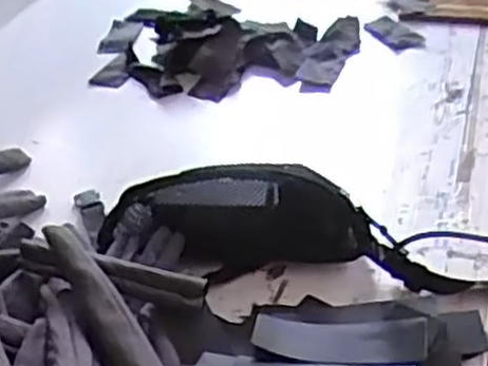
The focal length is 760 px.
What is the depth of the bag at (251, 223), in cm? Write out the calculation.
Opposite edges: (98, 237), (369, 218)
Real size ≈ 29.1 cm
Size in pixels = sqrt((369 - 98)^2 + (237 - 218)^2) = 272 px
Depth = focal length * real size / size in pixels = 760 * 29.1 / 272 = 81.3 cm
